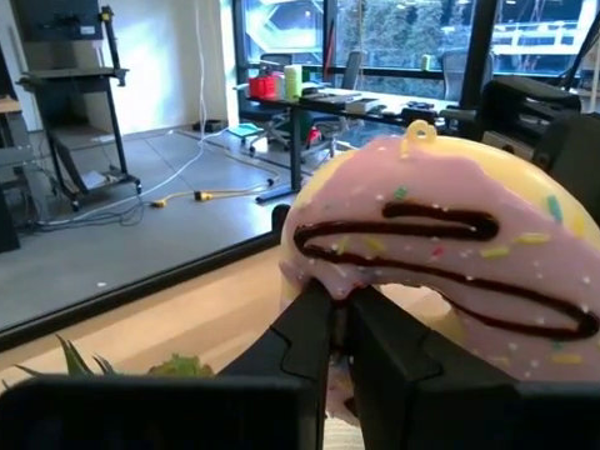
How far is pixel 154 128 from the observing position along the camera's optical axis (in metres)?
5.633

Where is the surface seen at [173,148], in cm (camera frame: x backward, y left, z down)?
(-543.6, 172.3, -104.0)

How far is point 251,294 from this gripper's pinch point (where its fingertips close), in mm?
457

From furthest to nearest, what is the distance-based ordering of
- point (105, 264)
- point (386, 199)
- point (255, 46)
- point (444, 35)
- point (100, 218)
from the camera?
point (255, 46) > point (444, 35) > point (100, 218) > point (105, 264) > point (386, 199)

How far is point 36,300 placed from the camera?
220.4cm

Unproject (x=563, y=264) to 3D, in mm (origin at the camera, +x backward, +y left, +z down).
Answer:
(-87, -56, 8)

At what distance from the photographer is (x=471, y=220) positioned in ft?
0.287

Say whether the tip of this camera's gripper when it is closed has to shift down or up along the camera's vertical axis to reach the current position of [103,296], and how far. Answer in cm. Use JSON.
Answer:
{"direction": "down", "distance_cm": 7.4}

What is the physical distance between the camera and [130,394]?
0.033 m

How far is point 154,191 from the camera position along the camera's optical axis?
3.916 m

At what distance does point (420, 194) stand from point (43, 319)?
522 mm

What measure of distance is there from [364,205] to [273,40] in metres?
5.563

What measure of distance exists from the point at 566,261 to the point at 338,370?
0.055 metres

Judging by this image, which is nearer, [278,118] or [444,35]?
[444,35]

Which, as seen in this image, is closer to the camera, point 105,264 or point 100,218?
point 105,264

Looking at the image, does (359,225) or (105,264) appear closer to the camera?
(359,225)

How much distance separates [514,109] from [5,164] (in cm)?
342.5

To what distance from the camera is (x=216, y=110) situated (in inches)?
230.75

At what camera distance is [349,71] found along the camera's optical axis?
4631 millimetres

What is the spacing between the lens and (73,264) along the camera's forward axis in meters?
2.601

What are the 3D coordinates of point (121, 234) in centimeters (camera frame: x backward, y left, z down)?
(-302.2, 135.4, 7.2)

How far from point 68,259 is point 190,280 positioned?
249.6 centimetres

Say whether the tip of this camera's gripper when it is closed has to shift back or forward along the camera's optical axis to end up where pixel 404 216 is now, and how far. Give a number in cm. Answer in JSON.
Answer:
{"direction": "back", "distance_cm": 1.9}

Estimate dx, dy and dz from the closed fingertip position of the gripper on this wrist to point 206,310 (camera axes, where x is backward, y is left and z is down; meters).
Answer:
(-0.409, 0.127, 0.090)

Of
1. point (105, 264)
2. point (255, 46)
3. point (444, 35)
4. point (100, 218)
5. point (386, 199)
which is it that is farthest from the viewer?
point (255, 46)

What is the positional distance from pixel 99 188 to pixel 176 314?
3.546 m

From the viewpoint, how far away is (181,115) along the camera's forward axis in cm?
580.1
